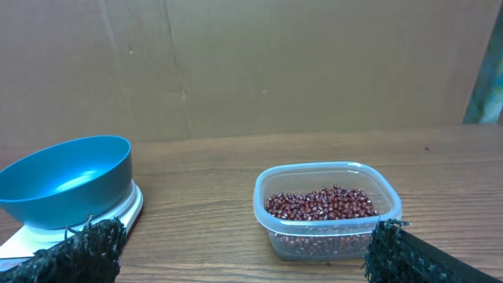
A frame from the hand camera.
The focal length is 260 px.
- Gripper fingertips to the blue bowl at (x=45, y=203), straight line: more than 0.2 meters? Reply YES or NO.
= YES.
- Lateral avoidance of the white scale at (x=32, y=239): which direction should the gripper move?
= right
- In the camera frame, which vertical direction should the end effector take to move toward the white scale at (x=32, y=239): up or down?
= down
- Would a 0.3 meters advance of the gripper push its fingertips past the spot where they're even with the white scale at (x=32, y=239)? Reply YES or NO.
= YES.
